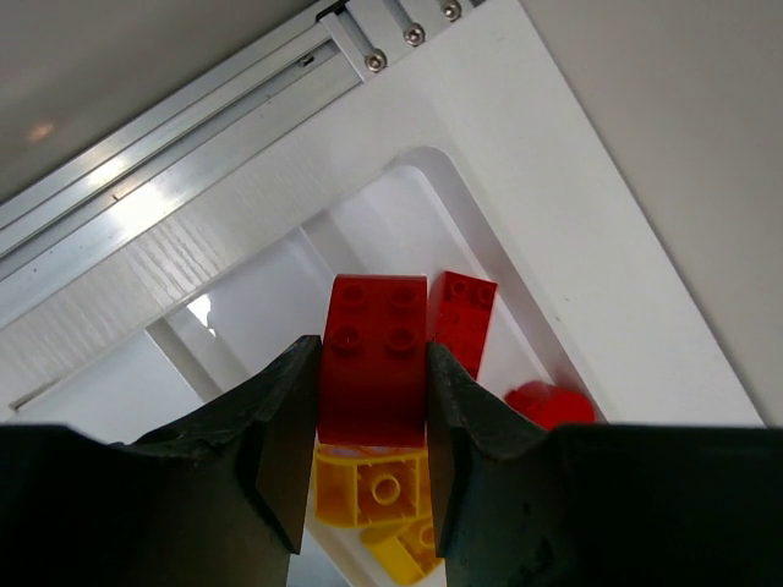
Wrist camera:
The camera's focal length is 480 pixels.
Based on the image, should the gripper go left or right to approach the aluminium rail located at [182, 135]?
left
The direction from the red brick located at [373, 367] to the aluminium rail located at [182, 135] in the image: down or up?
up
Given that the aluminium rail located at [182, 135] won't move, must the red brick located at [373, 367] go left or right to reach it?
left
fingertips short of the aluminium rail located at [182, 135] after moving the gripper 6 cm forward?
Yep
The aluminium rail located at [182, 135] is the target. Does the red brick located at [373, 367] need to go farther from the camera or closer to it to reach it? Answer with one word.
farther
